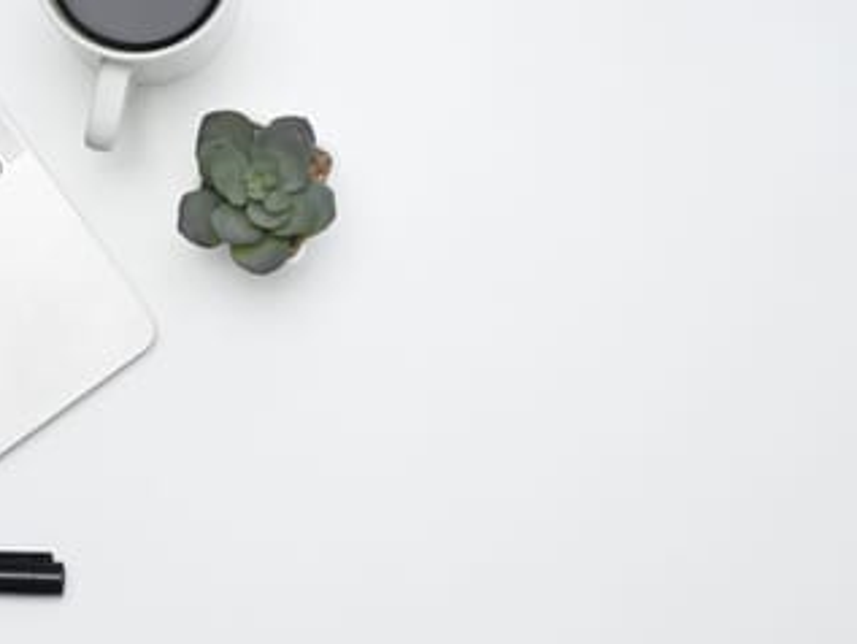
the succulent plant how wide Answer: approx. 2.3 inches
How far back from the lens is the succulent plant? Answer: approx. 36.5 inches
